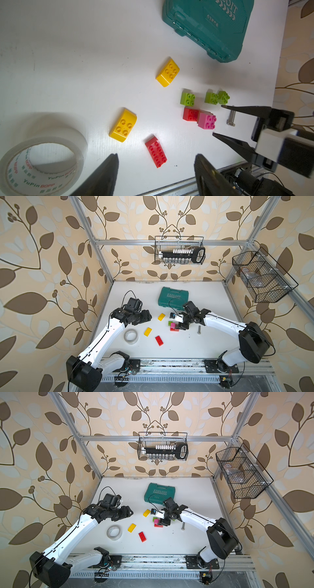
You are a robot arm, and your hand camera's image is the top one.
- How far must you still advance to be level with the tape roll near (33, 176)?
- 4 cm.
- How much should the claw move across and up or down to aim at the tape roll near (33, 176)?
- Left 20 cm and down 10 cm.
